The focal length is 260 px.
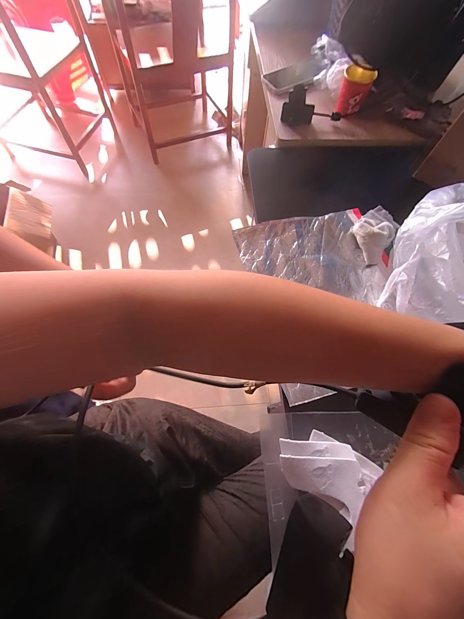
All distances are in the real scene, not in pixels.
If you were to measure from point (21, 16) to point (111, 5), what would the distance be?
1.698 ft

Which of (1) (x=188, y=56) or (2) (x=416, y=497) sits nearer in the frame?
(2) (x=416, y=497)

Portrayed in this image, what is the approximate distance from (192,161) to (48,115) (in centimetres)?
109.3

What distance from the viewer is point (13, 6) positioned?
1451mm

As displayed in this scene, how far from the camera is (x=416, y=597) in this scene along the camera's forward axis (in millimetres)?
98

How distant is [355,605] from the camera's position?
113 mm

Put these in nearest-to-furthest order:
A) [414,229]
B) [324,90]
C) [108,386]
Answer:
[108,386] → [414,229] → [324,90]

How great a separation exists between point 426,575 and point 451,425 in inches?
2.45

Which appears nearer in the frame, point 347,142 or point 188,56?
point 347,142

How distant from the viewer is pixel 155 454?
382mm

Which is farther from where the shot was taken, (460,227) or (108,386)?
(460,227)

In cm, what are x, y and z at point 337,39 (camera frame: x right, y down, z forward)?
(24.6, -63.2, 59.9)

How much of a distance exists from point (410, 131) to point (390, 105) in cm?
7.5

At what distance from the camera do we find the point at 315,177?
809 millimetres

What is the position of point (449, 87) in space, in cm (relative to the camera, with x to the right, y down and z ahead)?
(60.1, -61.2, 70.6)

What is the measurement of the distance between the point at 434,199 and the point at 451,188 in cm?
5.9

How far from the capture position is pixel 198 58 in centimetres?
130.0

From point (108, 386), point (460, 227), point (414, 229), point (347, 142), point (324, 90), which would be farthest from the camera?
point (324, 90)

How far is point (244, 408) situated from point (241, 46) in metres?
2.714

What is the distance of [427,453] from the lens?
12.2 centimetres

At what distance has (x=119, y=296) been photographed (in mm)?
136

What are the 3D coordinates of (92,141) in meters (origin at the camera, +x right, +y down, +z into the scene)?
(-0.909, -1.092, 1.666)

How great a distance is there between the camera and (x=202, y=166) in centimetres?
168.7
